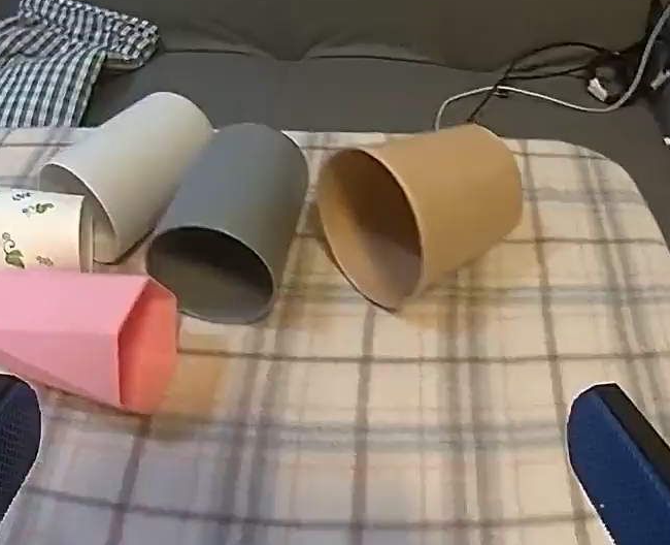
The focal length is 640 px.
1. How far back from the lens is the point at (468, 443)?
29.3 cm
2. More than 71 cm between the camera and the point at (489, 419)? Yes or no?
no
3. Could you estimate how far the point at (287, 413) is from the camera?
30.4 cm
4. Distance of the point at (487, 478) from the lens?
27.9 cm
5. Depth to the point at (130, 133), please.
35.6 cm
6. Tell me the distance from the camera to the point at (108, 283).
27.8 cm
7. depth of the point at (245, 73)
93.0 cm
